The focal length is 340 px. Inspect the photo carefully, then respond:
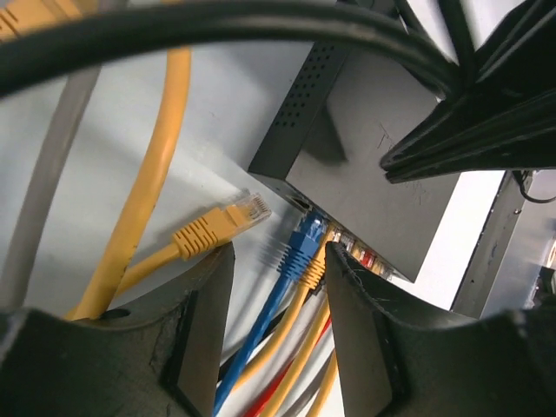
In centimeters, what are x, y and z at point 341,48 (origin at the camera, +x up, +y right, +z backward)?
(6.7, 2.9, -15.5)

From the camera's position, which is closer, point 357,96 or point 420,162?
point 420,162

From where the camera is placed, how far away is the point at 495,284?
486mm

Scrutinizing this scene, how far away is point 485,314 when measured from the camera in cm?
48.8

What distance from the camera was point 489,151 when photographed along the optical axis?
0.115 m

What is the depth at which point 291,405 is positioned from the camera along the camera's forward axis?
216mm

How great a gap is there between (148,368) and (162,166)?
5.4 centimetres

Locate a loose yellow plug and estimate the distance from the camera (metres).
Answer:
[228, 221], 0.144 metres

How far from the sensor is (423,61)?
0.257 ft

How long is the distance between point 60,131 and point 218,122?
0.057 meters

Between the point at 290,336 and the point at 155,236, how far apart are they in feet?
0.355

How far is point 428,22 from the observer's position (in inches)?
8.84

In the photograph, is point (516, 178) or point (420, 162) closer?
point (420, 162)

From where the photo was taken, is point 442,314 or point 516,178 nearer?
point 442,314

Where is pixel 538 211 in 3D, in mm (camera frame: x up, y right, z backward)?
(-23, 448, -581)

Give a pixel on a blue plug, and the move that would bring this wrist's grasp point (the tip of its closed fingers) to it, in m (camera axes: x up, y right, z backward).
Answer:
[304, 237], offset (-0.001, 0.015, -0.020)

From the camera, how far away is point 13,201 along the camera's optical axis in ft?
0.335

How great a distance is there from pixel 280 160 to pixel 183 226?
0.049 m

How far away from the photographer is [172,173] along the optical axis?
0.442ft
